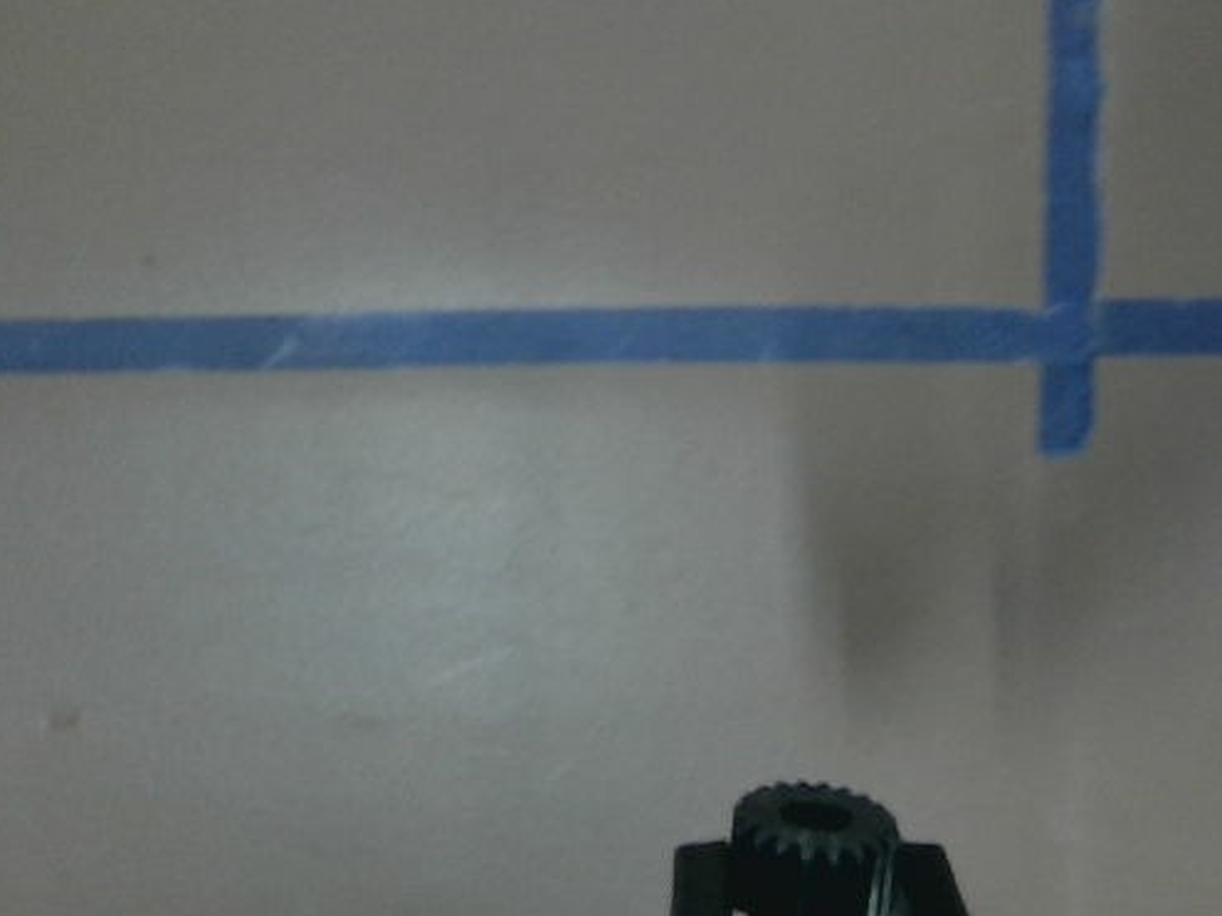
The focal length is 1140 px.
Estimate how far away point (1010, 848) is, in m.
0.213
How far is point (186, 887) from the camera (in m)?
0.223
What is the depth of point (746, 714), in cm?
21.1
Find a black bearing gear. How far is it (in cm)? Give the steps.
Position in the image: (808, 843)
Opposite edges: (734, 861), (889, 861)
Span in pixels = 889 − 734 = 155 px
True span ≈ 2.0 cm
Distance = focal length × true span / span in pixels = 1140 × 2.0 / 155 = 14.7 cm
